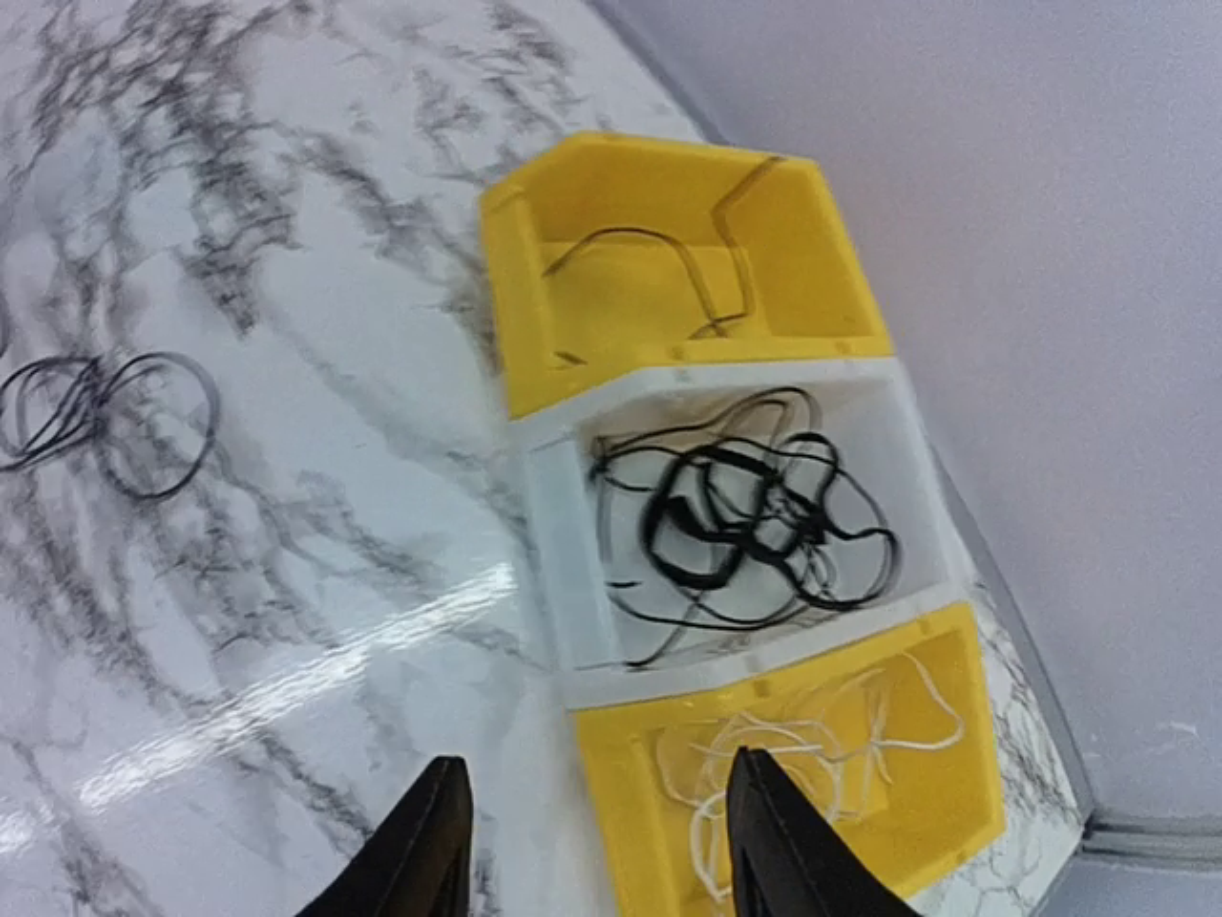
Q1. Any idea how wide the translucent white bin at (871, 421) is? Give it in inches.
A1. The real-world width of the translucent white bin at (871, 421) is close to 4.6 inches.

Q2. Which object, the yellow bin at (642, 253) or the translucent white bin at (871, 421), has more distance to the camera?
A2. Given the yellow bin at (642, 253) and the translucent white bin at (871, 421), the farther one from the lens is the yellow bin.

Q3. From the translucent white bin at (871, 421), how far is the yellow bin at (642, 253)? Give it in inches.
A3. The translucent white bin at (871, 421) and the yellow bin at (642, 253) are 6.1 inches apart.

